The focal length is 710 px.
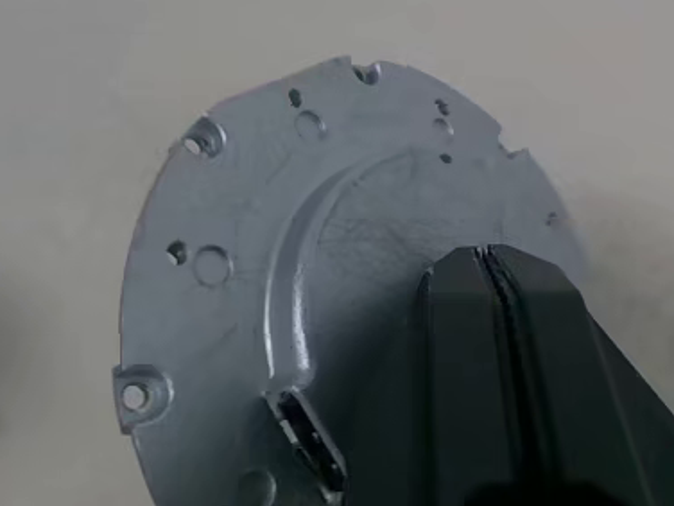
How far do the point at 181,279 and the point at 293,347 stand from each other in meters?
0.017

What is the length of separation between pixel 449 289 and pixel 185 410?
35 mm

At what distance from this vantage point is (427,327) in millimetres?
75

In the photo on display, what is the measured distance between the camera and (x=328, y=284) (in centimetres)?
9.9

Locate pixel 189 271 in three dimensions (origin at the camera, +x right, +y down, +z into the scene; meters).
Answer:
(-0.019, 0.002, 0.093)

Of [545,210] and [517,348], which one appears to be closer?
[517,348]

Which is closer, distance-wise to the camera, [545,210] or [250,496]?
[250,496]

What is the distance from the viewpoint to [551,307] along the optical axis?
7.3cm

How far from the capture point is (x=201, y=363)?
91 mm

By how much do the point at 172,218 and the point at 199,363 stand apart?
19mm

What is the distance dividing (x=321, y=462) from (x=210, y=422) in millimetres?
15

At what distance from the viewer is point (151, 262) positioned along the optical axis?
91 millimetres

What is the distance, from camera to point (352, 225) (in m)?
0.104

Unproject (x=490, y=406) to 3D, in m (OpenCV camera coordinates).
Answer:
(0.014, 0.014, 0.063)

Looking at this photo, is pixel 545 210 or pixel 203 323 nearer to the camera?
pixel 203 323

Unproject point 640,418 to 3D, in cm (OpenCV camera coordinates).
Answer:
(2.8, 1.5, 6.4)

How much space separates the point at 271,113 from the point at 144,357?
0.126 ft

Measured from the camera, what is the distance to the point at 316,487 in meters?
0.093

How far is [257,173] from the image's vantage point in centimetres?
10.0

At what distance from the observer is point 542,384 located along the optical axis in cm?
6.4
